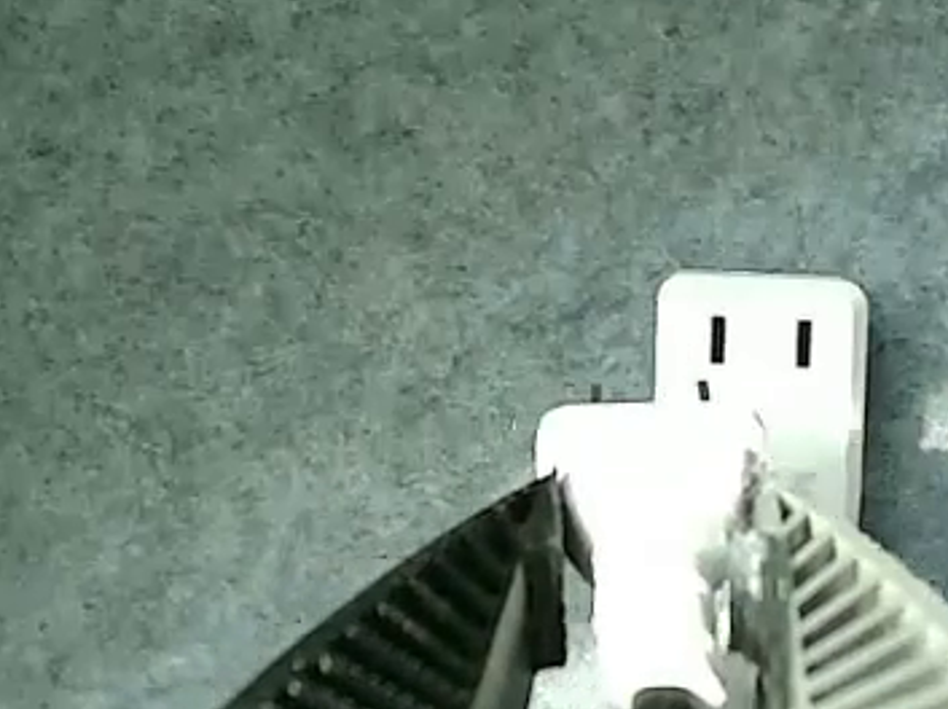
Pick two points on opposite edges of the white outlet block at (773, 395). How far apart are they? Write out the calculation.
Real size ≈ 2.9 cm
Edge pixels: (655, 390), (864, 400)
Size in the image = √((864 - 655)² + (400 - 390)²) = 209 px
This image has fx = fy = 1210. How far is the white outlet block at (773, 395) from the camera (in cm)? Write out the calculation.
Distance = focal length · real size / size in the image = 1210 · 2.9 / 209 = 16.8 cm
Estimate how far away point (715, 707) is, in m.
0.11
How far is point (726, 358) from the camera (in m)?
0.17
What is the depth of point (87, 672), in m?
0.20
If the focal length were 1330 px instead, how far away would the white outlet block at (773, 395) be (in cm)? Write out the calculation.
Distance = focal length · real size / size in the image = 1330 · 2.9 / 209 = 18.5 cm
